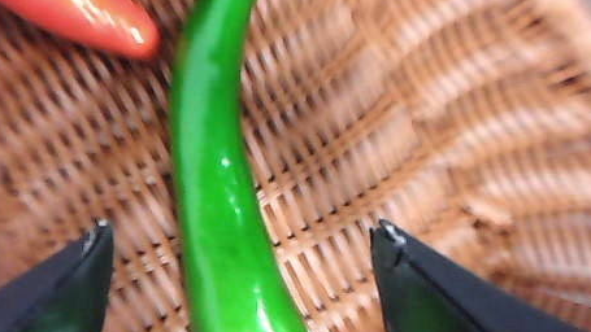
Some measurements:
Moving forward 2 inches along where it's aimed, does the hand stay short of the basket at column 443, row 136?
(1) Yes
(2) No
1
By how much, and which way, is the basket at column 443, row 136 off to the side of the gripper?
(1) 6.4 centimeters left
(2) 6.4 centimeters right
2
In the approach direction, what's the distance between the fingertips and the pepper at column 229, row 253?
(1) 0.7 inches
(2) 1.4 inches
2
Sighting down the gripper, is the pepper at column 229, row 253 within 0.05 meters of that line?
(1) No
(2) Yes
2
